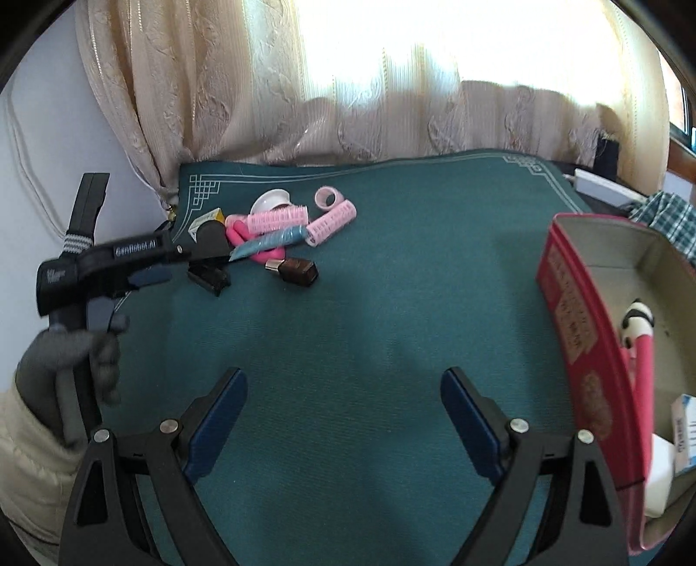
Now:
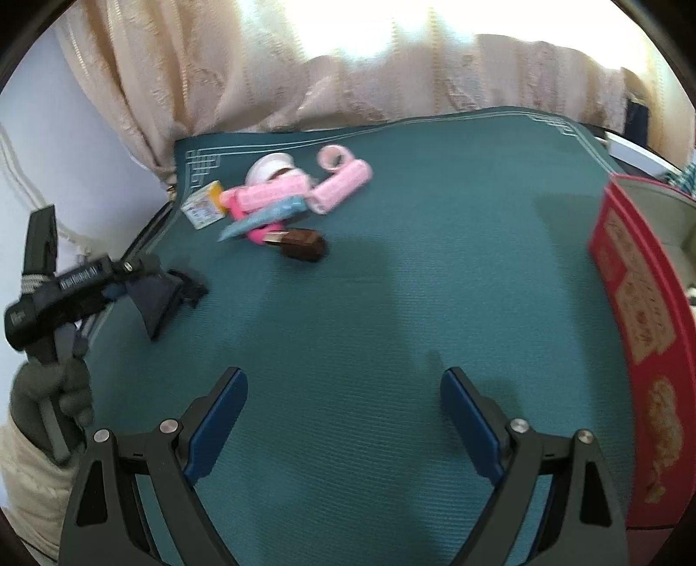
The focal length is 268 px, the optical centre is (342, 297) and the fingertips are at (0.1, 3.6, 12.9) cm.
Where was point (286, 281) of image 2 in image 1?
[282, 300]
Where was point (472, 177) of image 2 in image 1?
[444, 218]
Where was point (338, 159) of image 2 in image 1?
[329, 198]
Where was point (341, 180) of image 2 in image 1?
[331, 217]
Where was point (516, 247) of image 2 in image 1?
[477, 277]
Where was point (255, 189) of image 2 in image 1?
[262, 214]
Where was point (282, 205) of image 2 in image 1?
[288, 231]
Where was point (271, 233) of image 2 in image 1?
[271, 260]
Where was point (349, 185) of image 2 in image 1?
[337, 222]
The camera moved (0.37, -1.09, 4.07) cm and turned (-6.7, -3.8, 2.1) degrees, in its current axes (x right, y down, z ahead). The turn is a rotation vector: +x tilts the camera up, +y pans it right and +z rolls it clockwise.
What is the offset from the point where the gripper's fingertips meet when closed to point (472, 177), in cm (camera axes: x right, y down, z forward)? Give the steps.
Match in image 1: (444, 218)
Lens distortion: too large to triangulate
Depth by eye ≈ 22.0 cm
Right of the camera ≈ 12.7 cm
Down from the camera ≈ -11.6 cm
Offset = (right, down, depth) - fingertips = (12.7, -11.6, 22.0) - (0.1, 3.6, 12.9) = (12.6, -15.2, 9.1) cm
Between the fingers? no
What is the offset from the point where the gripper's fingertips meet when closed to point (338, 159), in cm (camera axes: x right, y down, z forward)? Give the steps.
Match in image 1: (329, 198)
Lens distortion: small
With the camera's turn undone = (329, 198) rotated by (6.7, 3.8, -2.1) degrees = (342, 161)
Parallax in x = 342 - 338 = 4 px, too small to triangulate
Depth by eye ≈ 24.6 cm
Right of the camera ≈ -0.5 cm
Down from the camera ≈ -14.0 cm
Offset = (right, down, depth) - fingertips = (-0.5, -14.0, 24.6) - (0.1, 3.6, 12.9) = (-0.6, -17.6, 11.7) cm
Between the fingers? no
